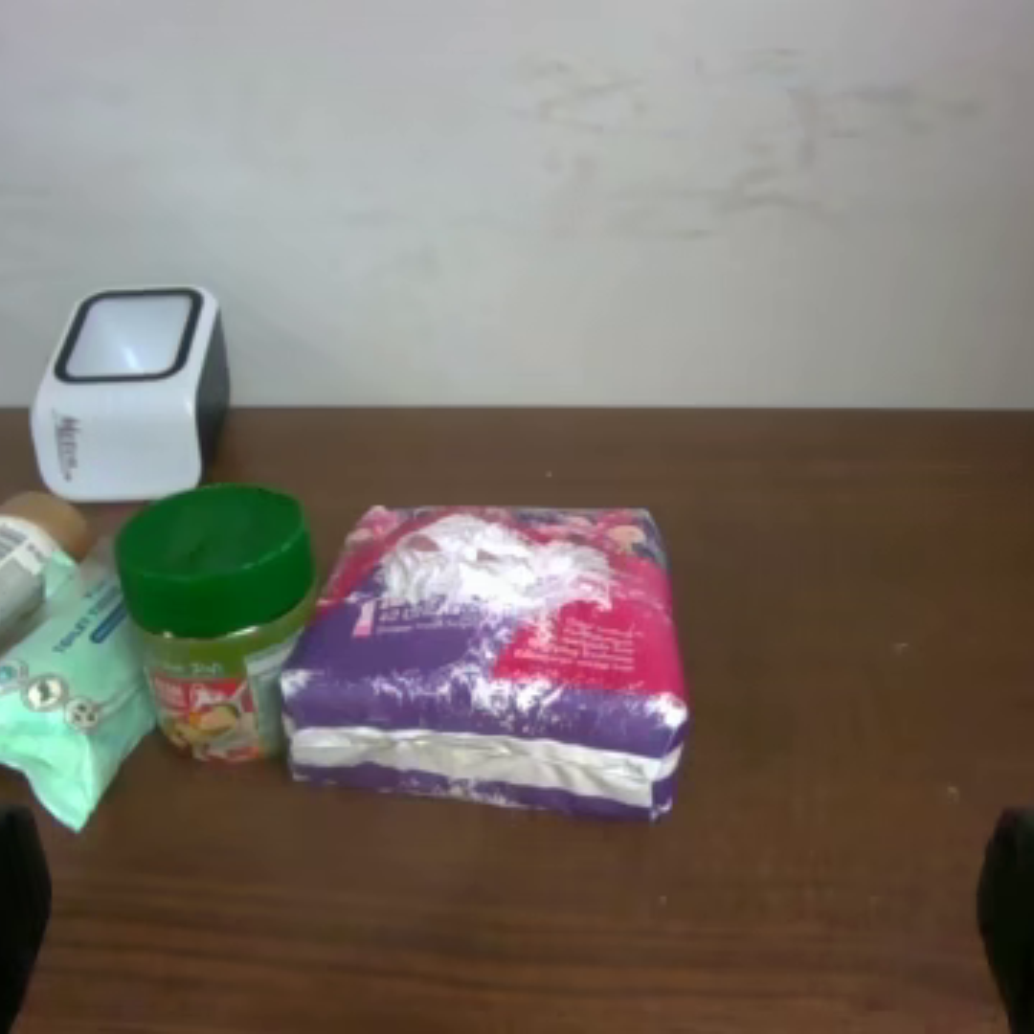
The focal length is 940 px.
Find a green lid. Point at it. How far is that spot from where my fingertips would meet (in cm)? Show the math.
Where the fingertips would meet: pixel (501, 856), depth ≈ 9.5 cm
Green lid: pixel (213, 558), depth ≈ 30.9 cm
Forward = object depth − fingertip depth = 30.9 − 9.5 = 21.4 cm
Right of the fingertips ≈ -9.5 cm
Down from the fingertips ≈ -2.0 cm
Distance = √(forward² + right² + down²) = √(21.4² + (-9.5)² + (-2.0)²) = 23.5 cm
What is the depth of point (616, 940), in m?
0.28
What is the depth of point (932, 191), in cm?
55.3
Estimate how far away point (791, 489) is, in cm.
52.5
